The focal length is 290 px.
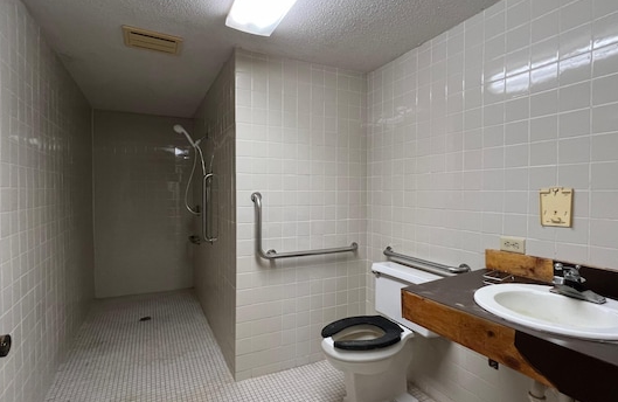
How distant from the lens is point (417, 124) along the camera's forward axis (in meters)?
1.90

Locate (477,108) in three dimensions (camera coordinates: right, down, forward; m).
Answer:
(0.87, -0.48, 1.59)

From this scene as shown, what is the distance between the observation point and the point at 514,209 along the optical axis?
1.44 m

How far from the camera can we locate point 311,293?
81.4 inches

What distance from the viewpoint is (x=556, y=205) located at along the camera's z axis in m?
1.30

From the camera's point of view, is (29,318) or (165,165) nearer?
(29,318)

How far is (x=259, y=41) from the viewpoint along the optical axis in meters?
1.78

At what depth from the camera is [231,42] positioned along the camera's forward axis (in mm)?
1784

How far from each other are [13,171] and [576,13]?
2538mm

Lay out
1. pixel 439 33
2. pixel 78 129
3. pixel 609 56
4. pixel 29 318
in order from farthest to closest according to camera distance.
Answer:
1. pixel 78 129
2. pixel 439 33
3. pixel 29 318
4. pixel 609 56

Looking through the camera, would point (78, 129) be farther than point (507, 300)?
Yes

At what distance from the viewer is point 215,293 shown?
2.36 m

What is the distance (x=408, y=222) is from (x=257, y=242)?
1016 millimetres

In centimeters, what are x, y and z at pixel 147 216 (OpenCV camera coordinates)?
(-204, 21, 344)

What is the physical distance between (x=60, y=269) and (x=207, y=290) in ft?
3.90

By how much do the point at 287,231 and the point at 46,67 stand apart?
72.4 inches

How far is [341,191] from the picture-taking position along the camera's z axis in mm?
2193

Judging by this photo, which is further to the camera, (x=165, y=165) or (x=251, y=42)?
(x=165, y=165)

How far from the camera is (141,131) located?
3.39 m

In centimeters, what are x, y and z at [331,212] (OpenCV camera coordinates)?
(15, 9, 215)

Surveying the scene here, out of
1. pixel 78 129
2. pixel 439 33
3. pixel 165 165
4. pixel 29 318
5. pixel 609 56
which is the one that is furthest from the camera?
pixel 165 165

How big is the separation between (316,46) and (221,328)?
83.7 inches

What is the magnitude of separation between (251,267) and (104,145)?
2.66 metres
